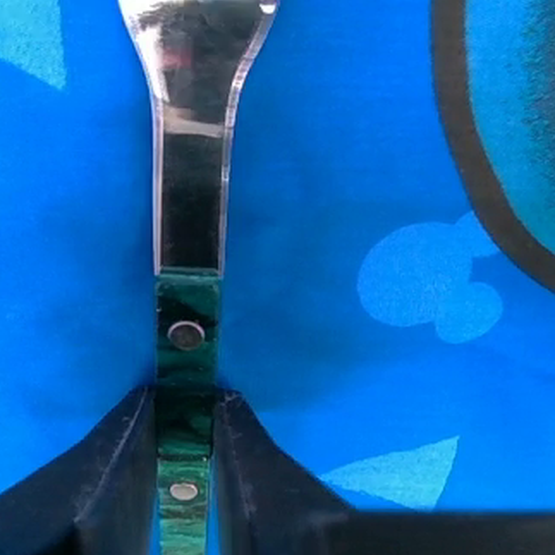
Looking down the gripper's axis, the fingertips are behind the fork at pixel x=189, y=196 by 0.6cm.
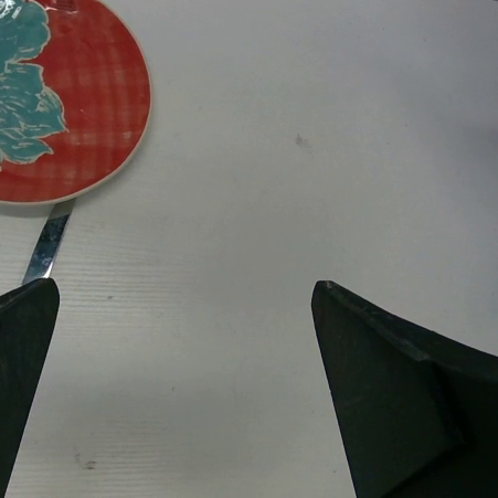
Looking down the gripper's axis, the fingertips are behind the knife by 13.8cm.
